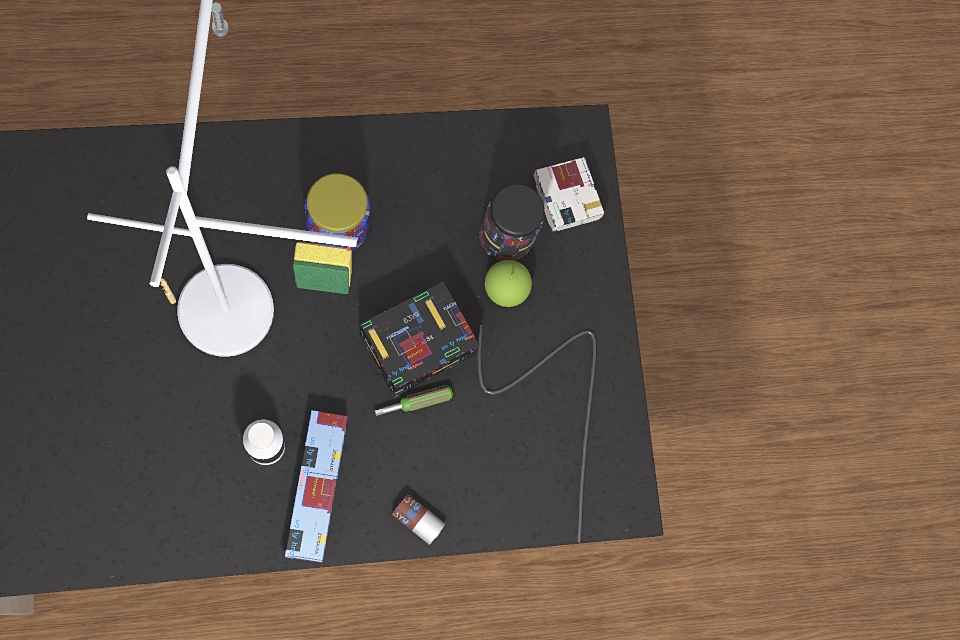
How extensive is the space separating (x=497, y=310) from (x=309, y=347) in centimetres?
25.3

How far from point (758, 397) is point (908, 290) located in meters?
0.381

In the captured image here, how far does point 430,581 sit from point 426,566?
1.05 inches

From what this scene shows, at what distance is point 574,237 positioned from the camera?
162.8 centimetres

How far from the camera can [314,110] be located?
2271 mm

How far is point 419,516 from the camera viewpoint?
1.483 meters

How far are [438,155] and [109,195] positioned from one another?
440 mm

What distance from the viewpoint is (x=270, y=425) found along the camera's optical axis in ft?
4.739

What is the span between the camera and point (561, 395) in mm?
1574

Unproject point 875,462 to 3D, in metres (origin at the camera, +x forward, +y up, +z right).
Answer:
(2.227, -0.266, 0.739)

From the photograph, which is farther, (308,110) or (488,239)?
(308,110)

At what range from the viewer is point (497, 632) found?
207.8 centimetres

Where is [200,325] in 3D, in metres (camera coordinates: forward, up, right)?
(1.529, -0.007, -0.358)

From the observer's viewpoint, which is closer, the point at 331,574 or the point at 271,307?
the point at 271,307

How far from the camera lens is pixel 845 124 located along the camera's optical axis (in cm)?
238.8

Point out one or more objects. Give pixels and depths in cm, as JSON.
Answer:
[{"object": "jar", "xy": [338, 208], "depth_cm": 149.7}, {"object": "sponge", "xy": [322, 267], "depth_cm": 121.7}]

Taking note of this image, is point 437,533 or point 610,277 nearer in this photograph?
point 437,533

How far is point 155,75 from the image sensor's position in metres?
2.253
